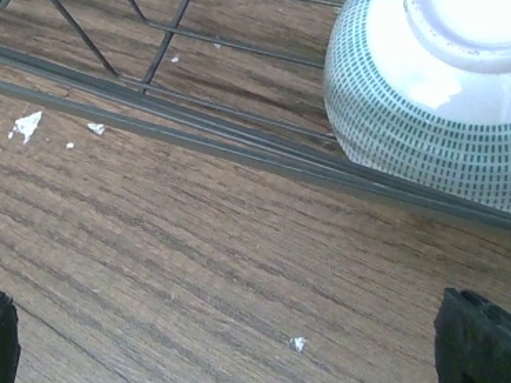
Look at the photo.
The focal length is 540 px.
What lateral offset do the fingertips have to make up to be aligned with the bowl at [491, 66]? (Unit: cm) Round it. It's 7 centimeters right.
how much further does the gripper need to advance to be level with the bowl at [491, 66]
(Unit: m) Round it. Roughly 0.07 meters ahead of the tips.
